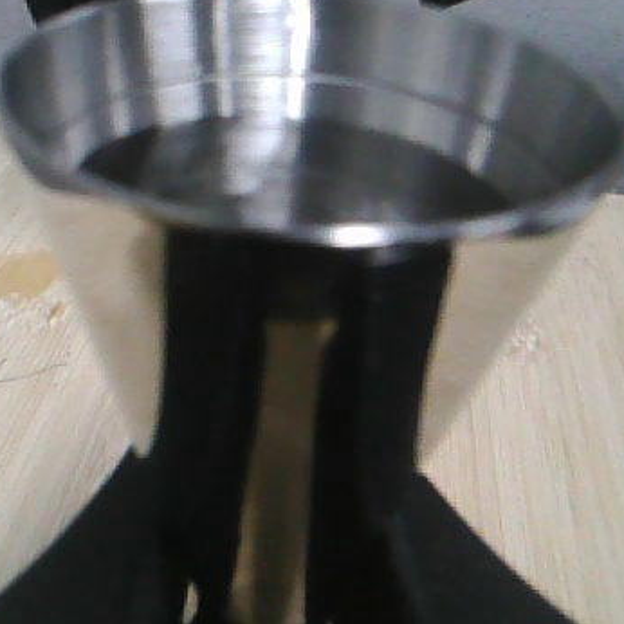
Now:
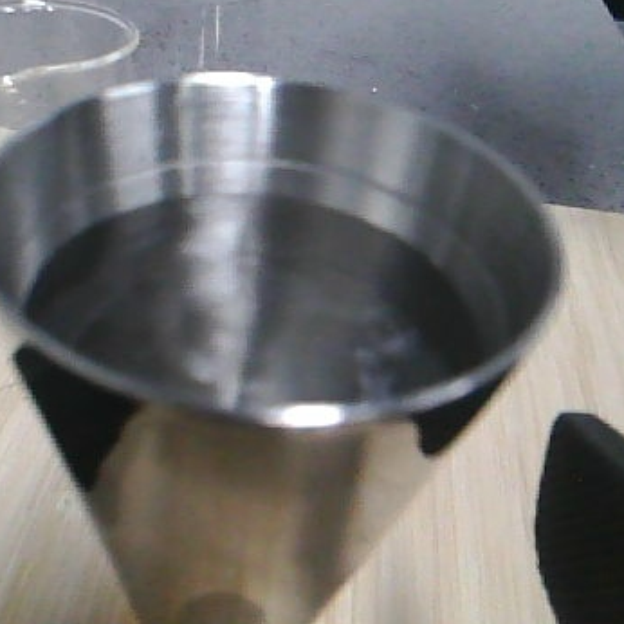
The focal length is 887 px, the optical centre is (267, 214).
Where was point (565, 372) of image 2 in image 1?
[607, 358]
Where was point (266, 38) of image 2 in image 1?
hidden
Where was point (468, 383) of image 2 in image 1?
moved
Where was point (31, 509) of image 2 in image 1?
[66, 494]
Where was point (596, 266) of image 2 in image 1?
out of view
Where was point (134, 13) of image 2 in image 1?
hidden
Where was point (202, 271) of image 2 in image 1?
moved
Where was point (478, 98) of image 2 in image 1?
hidden
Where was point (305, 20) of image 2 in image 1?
hidden
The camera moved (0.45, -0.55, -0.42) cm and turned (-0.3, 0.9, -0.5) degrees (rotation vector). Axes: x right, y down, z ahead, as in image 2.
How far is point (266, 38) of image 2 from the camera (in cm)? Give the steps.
Match in image 1: hidden, so can't triangulate
Depth ≈ 46.6 cm
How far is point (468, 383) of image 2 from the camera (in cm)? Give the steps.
Match in image 1: it moved, so can't triangulate
Depth ≈ 7.2 cm
